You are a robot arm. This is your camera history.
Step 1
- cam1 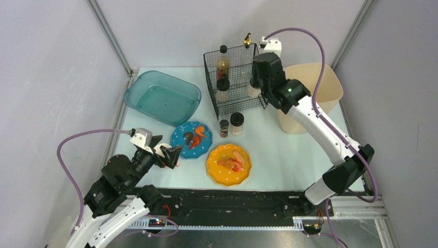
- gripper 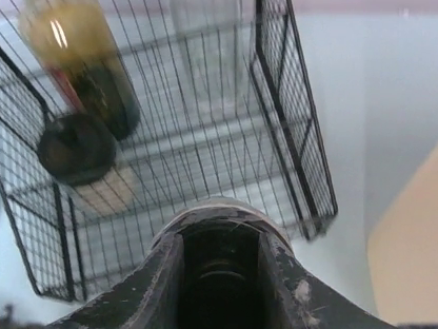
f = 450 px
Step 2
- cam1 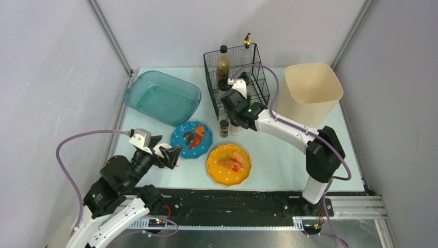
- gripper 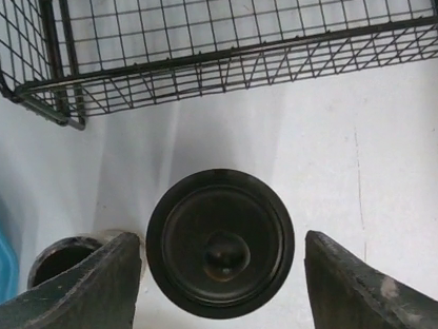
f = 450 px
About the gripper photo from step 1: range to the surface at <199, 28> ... 35 cm
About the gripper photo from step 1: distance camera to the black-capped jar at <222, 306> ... 12 cm
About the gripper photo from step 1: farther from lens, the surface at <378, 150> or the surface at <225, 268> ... the surface at <378, 150>
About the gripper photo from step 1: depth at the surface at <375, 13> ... 58 cm
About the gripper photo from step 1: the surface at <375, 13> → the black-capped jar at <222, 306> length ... 55 cm
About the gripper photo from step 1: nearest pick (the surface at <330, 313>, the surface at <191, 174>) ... the surface at <330, 313>
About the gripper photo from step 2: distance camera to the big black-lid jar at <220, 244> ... 18 cm
